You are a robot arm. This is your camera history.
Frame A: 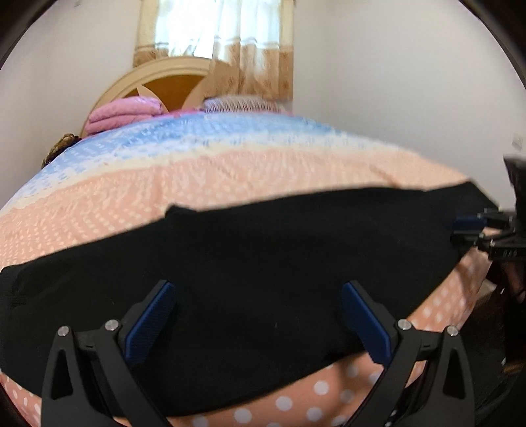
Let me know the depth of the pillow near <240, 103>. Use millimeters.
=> 1404 mm
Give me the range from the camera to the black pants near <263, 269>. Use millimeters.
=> 143 mm
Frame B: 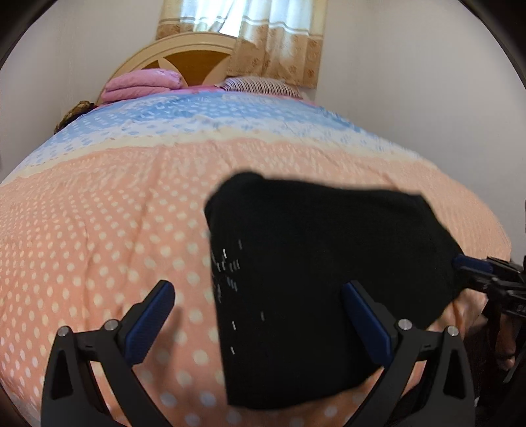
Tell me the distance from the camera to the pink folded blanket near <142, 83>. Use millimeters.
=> 945 mm
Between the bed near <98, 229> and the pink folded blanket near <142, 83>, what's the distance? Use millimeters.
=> 1369 mm
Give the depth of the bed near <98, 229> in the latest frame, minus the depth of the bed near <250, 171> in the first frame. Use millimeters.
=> -149 mm
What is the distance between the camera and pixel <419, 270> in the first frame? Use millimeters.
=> 147 mm
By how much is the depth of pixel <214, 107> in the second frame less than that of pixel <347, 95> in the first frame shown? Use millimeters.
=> 857 mm
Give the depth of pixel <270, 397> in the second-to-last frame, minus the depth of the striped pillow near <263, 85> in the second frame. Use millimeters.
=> -1178 mm
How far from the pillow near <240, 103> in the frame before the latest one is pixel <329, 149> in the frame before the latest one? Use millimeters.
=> 1225 mm
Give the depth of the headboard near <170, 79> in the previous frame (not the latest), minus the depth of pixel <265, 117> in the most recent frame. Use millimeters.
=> 699 mm
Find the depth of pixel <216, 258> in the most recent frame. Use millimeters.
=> 125 mm
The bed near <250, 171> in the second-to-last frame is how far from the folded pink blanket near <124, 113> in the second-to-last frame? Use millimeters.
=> 1321 mm
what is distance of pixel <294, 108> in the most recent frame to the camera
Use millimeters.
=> 845 mm
